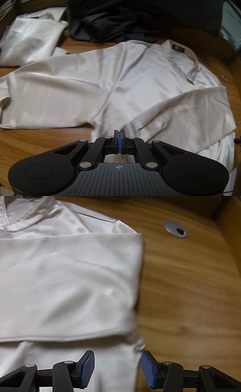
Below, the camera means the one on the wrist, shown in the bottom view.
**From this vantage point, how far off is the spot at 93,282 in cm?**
That's 22.0 cm.

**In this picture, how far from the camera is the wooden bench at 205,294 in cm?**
The wooden bench at 205,294 sits about 28.2 cm away.

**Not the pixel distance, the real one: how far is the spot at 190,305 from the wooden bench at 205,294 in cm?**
~4.7 cm

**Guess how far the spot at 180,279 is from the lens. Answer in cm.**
It's roughly 28.7 cm from the lens.

